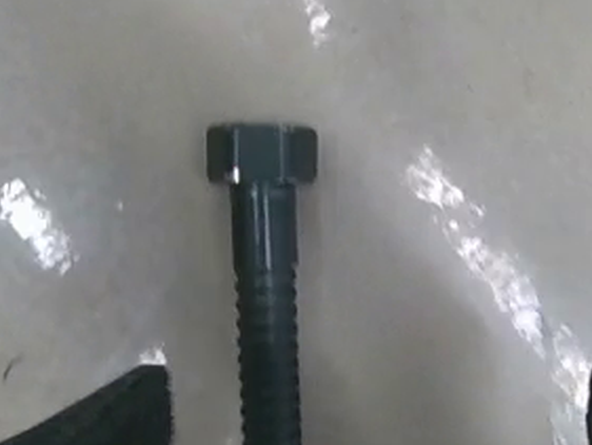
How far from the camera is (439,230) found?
0.641 ft

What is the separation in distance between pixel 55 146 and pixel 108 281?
33mm

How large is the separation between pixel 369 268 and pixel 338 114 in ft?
0.120

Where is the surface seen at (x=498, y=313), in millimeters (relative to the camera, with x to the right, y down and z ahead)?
(49, 22, 195)

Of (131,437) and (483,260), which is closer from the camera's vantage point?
(131,437)

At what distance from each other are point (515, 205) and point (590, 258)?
23 mm

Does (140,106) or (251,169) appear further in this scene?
(140,106)

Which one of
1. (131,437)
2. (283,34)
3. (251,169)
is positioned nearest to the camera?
(131,437)

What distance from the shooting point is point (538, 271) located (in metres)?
0.195

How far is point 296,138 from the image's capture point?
17.8cm

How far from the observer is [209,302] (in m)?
0.197

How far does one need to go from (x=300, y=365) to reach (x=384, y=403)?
2.2 cm

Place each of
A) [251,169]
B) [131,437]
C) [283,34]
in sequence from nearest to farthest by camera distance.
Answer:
[131,437] → [251,169] → [283,34]

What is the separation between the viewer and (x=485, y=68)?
0.195m

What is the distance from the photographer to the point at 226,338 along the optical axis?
0.197m

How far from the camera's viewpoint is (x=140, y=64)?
197 mm

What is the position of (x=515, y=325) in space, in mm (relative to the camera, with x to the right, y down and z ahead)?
(53, 25, 195)

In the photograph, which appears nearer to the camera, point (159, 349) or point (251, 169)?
point (251, 169)

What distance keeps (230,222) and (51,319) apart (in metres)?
0.047

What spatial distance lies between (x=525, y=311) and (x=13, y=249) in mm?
121

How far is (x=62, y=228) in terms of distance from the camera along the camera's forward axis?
0.198m

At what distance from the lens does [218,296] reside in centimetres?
19.7

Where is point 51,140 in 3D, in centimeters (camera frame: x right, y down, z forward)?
(-5.5, -1.8, 19.8)
